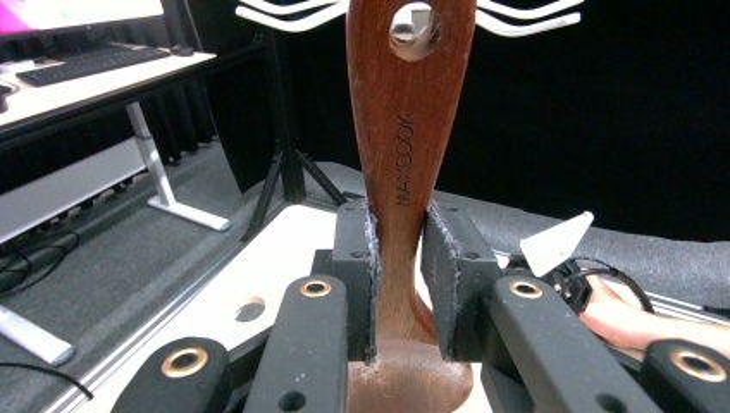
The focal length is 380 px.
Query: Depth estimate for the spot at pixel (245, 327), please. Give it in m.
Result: 0.508 m
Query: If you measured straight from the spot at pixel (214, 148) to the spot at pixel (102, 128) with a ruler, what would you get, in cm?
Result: 72.8 cm
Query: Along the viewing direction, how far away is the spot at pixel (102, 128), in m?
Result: 1.709 m
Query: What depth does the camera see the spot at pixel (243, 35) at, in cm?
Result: 135.8 cm
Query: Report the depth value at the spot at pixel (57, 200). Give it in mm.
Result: 1442 mm
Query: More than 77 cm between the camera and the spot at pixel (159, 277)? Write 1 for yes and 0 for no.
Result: 1
